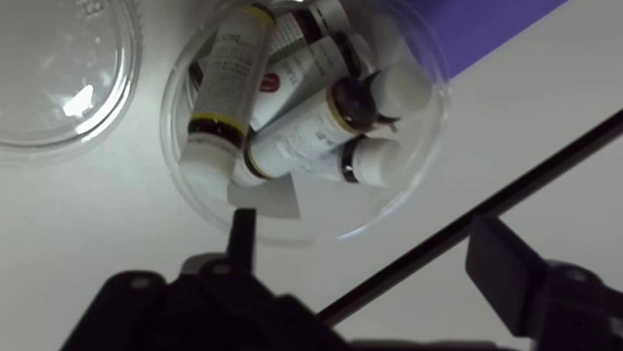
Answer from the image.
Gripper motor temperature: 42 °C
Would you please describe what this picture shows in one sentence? A round clear container holding several small labelled bottles sits on a pale surface, with another clear round object to the left, a purple object at the top and dark gripper parts along the bottom.
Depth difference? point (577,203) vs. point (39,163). 108 mm
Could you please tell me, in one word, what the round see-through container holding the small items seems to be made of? Plastic
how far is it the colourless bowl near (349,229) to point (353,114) 117 mm
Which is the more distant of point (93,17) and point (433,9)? Point (433,9)
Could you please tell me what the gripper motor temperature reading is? It is 42 °C.
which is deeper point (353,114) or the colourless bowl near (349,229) The colourless bowl near (349,229)
